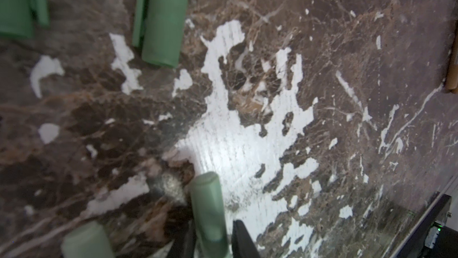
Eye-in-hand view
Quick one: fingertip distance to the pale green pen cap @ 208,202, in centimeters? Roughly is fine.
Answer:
2 centimeters
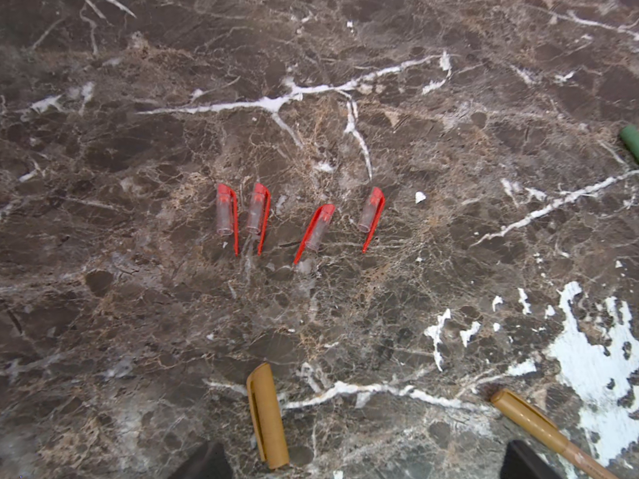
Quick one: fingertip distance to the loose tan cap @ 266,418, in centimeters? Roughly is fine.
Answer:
13 centimeters
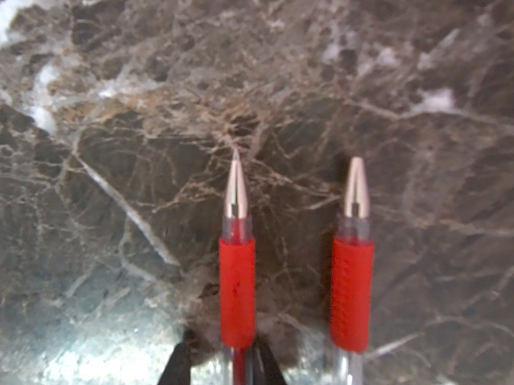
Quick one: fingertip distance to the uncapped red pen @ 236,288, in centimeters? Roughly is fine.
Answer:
2 centimeters
